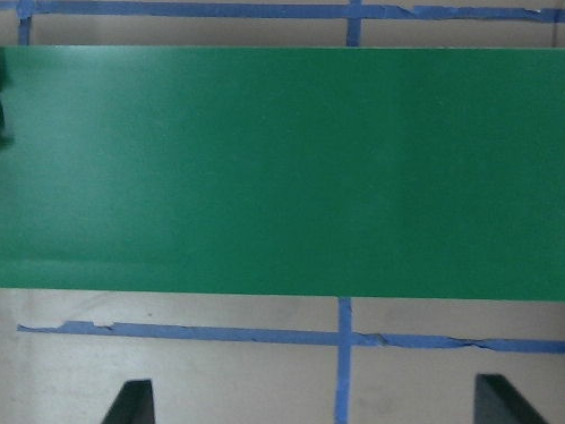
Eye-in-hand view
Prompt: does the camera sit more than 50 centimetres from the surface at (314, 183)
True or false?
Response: false

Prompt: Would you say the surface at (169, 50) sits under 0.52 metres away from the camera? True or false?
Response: true

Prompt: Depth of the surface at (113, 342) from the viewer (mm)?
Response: about 405 millimetres

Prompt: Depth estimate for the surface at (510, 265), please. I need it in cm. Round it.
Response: about 32 centimetres

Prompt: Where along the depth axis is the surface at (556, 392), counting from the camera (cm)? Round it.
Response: about 40 centimetres

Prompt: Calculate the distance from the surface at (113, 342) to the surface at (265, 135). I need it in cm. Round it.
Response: about 21 centimetres

